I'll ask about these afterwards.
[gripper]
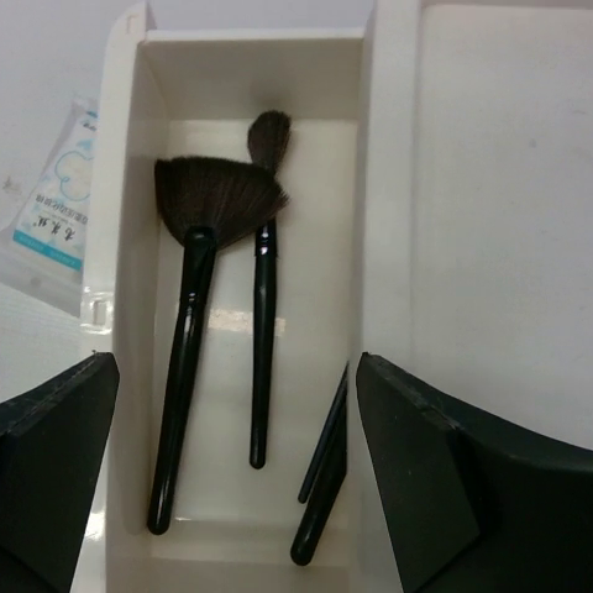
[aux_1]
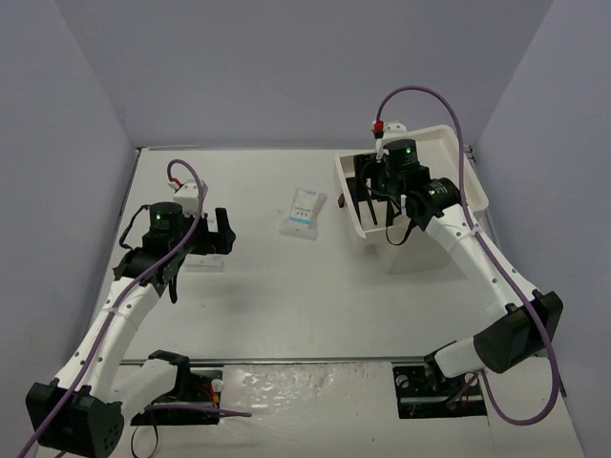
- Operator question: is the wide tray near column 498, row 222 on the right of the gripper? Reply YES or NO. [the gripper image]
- YES
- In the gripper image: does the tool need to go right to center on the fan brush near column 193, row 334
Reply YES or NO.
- NO
